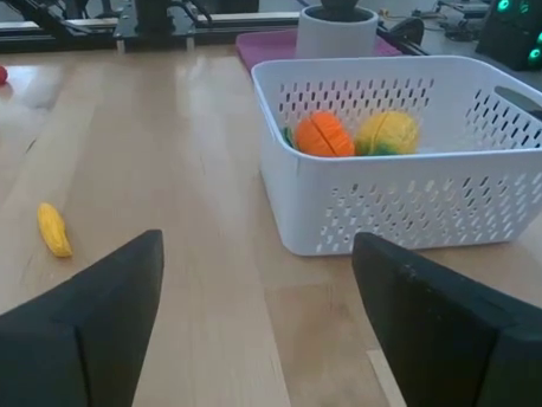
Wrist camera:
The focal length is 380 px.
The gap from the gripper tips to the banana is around 23 cm.
